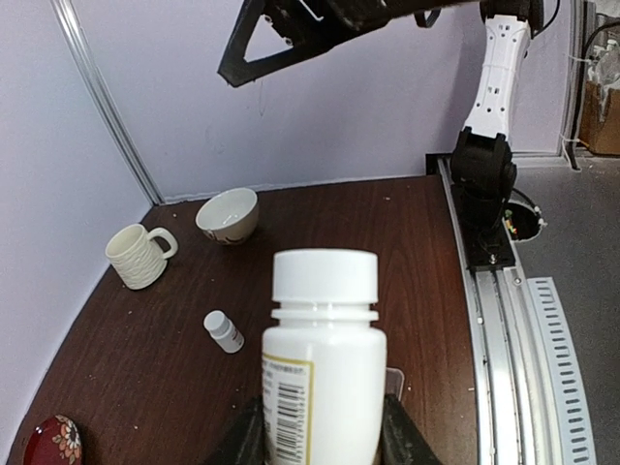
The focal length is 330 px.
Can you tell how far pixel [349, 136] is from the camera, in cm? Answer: 63.8
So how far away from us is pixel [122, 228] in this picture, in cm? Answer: 71.4
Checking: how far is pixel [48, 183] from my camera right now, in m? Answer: 0.510
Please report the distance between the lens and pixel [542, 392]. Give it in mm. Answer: 267
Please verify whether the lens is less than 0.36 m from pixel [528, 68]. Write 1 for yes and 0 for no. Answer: 0
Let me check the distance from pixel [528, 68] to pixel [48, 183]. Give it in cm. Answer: 97.2
